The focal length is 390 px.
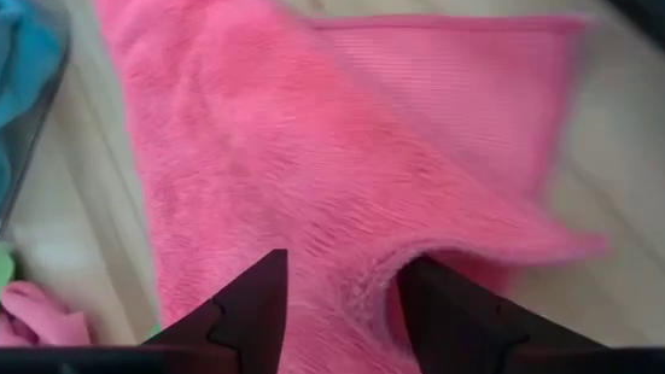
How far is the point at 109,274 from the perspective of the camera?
0.811ft

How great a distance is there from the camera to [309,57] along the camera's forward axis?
0.528ft

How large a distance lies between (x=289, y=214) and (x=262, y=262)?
0.199 feet

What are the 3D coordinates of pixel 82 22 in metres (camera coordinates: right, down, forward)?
(-0.176, -0.116, 0.266)

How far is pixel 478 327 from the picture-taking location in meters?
0.067

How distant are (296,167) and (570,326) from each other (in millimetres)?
107

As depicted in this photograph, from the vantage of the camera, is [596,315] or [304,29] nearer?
[596,315]

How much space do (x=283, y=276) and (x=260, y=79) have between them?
0.349 ft

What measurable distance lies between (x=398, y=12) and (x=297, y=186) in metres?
0.078

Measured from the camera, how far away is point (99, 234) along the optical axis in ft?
0.830

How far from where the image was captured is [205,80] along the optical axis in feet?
0.591

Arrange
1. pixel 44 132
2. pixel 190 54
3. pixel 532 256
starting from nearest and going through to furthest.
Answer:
pixel 532 256, pixel 190 54, pixel 44 132

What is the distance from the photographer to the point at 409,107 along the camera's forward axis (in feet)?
0.468

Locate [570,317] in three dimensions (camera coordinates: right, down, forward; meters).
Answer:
(0.074, 0.041, 0.124)

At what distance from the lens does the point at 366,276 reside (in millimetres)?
131

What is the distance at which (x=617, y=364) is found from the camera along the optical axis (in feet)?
0.137

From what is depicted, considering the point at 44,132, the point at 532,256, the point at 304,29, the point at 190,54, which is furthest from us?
the point at 44,132

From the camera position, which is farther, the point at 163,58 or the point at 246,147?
the point at 163,58

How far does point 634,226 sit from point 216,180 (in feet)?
0.500

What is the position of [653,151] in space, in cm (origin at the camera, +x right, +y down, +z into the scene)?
(9.2, -1.0, 11.6)

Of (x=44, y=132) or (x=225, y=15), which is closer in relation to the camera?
(x=225, y=15)

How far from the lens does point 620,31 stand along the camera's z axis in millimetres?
119

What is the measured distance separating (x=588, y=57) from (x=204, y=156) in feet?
0.493
